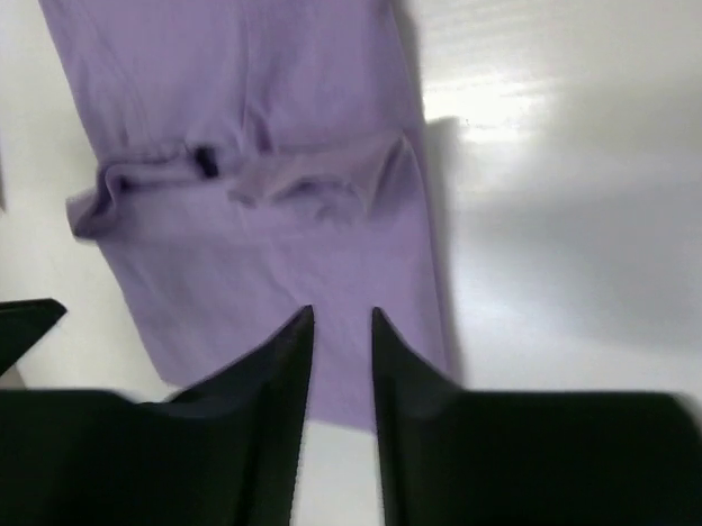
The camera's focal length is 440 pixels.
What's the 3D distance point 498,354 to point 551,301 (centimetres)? 4.2 centimetres
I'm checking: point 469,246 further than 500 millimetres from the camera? No
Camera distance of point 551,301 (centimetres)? 20.5 centimetres
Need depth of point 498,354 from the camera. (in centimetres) 22.9 centimetres
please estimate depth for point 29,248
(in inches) 18.1 inches
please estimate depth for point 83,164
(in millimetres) 356 millimetres
